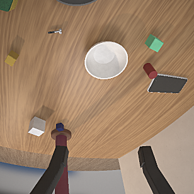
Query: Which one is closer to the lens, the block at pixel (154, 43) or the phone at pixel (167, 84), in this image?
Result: the block
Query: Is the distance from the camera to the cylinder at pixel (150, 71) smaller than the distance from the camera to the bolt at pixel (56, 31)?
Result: no
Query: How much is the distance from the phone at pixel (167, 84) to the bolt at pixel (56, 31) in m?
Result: roughly 0.361 metres
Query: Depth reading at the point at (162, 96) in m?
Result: roughly 0.449 metres
